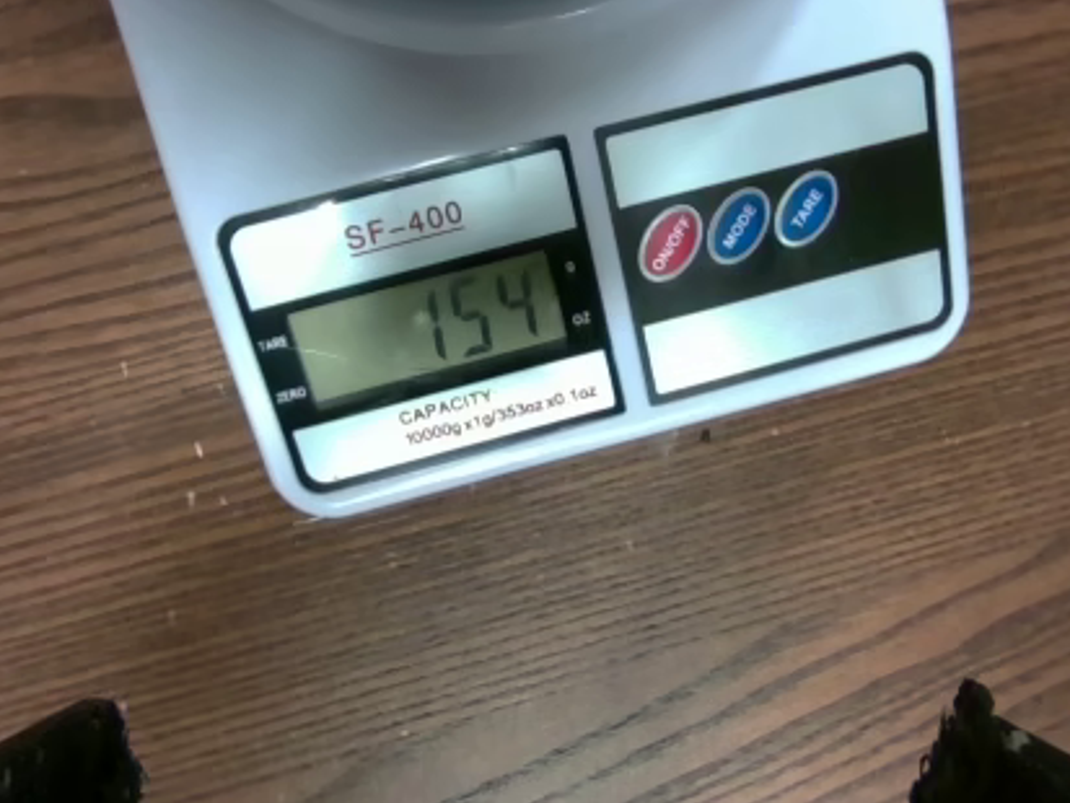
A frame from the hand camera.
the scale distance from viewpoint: 162 millimetres.
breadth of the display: 18 millimetres.
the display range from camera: 165 millimetres.
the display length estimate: 51 millimetres.
